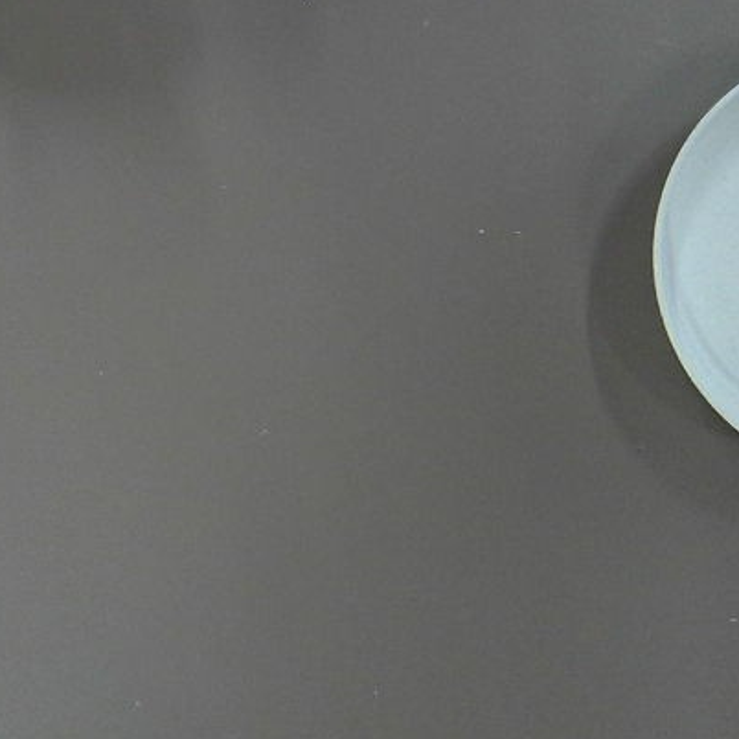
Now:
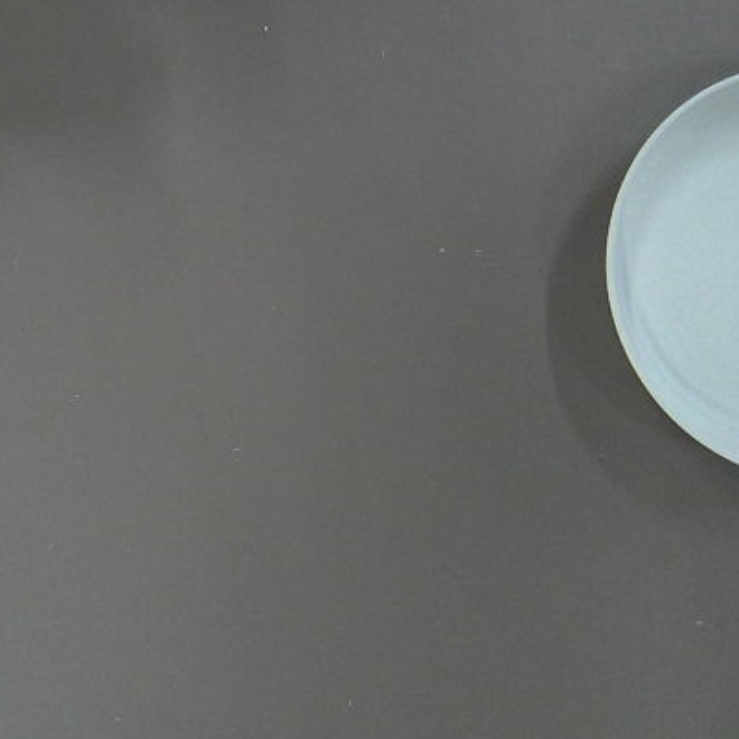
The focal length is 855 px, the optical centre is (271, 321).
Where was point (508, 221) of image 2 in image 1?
[551, 203]
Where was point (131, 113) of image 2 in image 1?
[163, 81]
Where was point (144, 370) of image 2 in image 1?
[171, 348]
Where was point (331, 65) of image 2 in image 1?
[372, 35]
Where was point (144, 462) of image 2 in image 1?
[169, 443]
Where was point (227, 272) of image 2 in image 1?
[259, 249]
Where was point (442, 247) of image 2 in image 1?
[482, 228]
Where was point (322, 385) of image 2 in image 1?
[355, 368]
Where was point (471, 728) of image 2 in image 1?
[498, 722]
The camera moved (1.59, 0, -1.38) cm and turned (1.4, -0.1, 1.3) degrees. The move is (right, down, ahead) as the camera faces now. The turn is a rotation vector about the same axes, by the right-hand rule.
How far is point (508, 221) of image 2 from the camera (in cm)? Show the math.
Same point in image 1: (551, 203)
Lens distortion: small
Without the rotation = (551, 203) rotated by (-1.4, 0.1, -1.3) degrees = (549, 218)
Shift in x = 549 - 508 = 41 px
Pixels from centre = 549 - 271 = 278 px
Depth = (focal length * move right - pixels from centre * move ahead) / shift = (855 * 1.59 - 278 * (-1.38)) / 41 = (1359.45 - (-383.64)) / 41 = 1743.09 / 41 = 42.5 cm
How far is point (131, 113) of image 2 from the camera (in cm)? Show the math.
Same point in image 1: (163, 81)
Lens distortion: small
Without the rotation = (163, 81) rotated by (-1.4, 0.1, -1.3) degrees = (160, 106)
Shift in x = 160 - 131 = 29 px
Pixels from centre = 160 - 271 = -111 px
Depth = (focal length * move right - pixels from centre * move ahead) / shift = (855 * 1.59 - (-111) * (-1.38)) / 29 = (1359.45 - 153.18) / 29 = 1206.27 / 29 = 41.6 cm
